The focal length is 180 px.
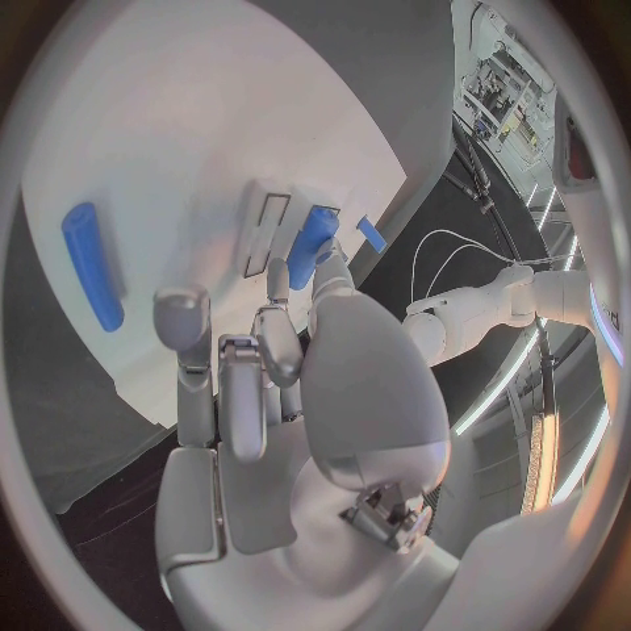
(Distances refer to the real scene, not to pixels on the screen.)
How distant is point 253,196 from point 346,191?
10.3 cm

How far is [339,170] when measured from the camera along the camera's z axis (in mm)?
126

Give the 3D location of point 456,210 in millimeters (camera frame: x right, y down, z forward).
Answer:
(541, -305, 473)

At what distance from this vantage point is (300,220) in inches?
4.55

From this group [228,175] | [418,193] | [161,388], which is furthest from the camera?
[418,193]

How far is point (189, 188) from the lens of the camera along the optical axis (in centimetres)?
6.2

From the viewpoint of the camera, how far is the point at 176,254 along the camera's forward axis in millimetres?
78

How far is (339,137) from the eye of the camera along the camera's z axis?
0.329ft

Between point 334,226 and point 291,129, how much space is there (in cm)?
6.2

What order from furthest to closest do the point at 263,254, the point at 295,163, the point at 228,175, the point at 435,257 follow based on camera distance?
the point at 435,257 > the point at 263,254 > the point at 295,163 > the point at 228,175

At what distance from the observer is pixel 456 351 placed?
0.902 feet

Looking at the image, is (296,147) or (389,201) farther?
(389,201)

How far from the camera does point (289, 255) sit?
0.447ft

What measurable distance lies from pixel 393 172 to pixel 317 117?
6.80 inches

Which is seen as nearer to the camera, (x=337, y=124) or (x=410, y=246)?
(x=337, y=124)

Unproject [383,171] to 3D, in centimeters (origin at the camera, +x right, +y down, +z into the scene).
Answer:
(8.8, -13.7, 17.5)

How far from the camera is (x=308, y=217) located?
0.375 feet

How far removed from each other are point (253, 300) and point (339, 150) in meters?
0.136

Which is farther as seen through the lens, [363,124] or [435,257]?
[435,257]

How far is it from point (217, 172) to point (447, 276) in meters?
0.790

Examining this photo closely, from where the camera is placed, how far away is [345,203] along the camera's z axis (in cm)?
16.8

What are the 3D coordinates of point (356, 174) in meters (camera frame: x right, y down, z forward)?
(0.045, -0.108, 0.146)
